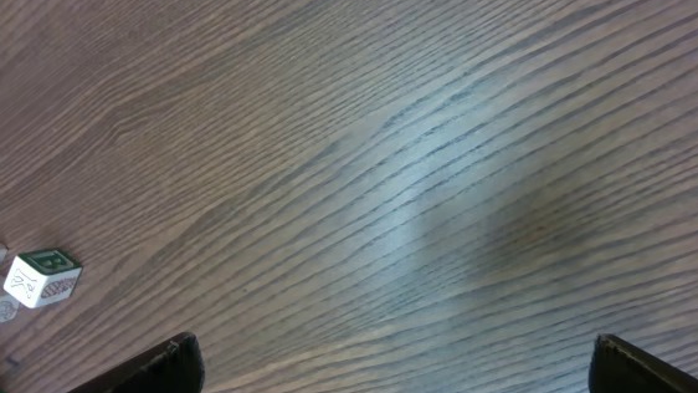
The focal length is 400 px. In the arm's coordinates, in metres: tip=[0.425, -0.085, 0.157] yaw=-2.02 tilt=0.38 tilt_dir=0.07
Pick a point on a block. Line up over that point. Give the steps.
Block: at (45, 271)
Where the gripper would land: (444, 238)
Error right in the image ≈ -0.290 m
Error up in the image ≈ -0.033 m
Image right, in the arm's axes = (cos(yaw), sin(yaw)) = (cos(-2.02), sin(-2.02)) = (-0.434, -0.901)
Image up, in the arm's axes = (-sin(yaw), cos(yaw)) = (0.901, -0.434)
Move = error right × image right + error up × image up = -0.290 × (-0.434, -0.901) + (-0.033) × (0.901, -0.434) = (0.096, 0.276) m
Target = tip + move = (0.425, -0.085) + (0.096, 0.276) = (0.521, 0.191) m
Length of the move = √(0.096² + 0.276²) = 0.292 m
Lined up before moving (within 0.02 m)? 0.292 ≥ 0.02, so no
